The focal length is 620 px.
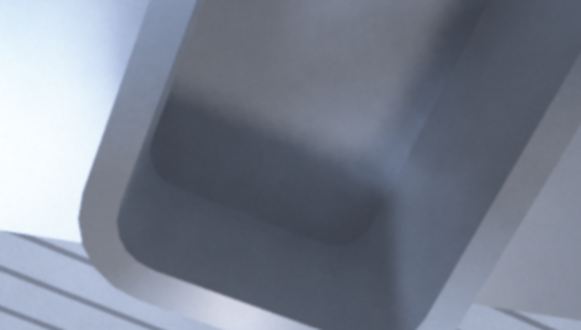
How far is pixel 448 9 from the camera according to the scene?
0.151 meters

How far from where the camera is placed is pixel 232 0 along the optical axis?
0.479ft

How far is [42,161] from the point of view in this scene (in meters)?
0.155

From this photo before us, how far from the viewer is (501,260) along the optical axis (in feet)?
0.576

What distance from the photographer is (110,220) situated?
0.108m

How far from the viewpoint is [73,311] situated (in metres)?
0.169

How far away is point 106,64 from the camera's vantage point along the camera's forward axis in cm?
15.0

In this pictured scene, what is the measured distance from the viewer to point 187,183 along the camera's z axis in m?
0.157

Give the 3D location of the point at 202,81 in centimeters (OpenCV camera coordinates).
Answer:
(-2.2, -2.0, 15.0)

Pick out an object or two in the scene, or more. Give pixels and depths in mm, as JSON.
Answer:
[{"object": "bin", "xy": [361, 85], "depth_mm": 154}]
